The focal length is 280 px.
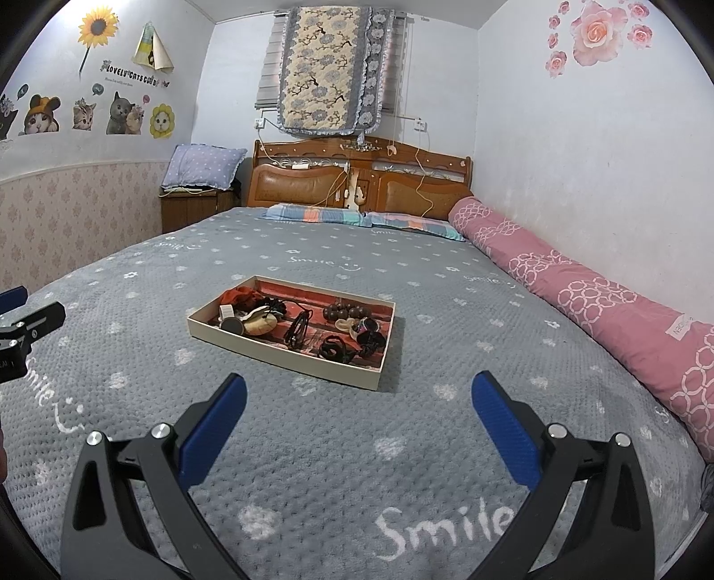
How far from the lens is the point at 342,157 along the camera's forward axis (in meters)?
1.976

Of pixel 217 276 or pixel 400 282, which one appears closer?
pixel 217 276

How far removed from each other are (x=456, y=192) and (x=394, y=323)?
1778 mm

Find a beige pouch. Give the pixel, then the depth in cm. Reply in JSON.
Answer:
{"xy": [261, 325], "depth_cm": 42.2}

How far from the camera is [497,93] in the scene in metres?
1.398

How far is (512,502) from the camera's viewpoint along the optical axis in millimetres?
185

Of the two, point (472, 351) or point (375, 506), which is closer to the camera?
point (375, 506)

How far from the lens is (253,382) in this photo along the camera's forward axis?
342 millimetres

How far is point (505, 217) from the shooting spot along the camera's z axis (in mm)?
1462

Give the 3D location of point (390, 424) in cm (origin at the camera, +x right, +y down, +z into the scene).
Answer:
(4.0, 15.9, 30.3)

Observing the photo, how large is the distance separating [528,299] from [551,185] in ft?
2.276

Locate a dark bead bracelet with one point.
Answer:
(346, 311)

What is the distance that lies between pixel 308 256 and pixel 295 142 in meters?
1.526

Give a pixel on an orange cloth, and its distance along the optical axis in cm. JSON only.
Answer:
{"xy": [239, 296], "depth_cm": 46.4}

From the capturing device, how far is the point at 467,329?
0.545 m

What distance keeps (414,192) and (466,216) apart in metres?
0.473

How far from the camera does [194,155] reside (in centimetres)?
172.9

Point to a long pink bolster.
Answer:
[603, 304]

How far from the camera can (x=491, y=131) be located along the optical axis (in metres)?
1.596

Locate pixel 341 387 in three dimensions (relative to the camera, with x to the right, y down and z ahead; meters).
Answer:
(-0.022, 0.130, 0.361)

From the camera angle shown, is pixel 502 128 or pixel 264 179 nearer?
pixel 502 128
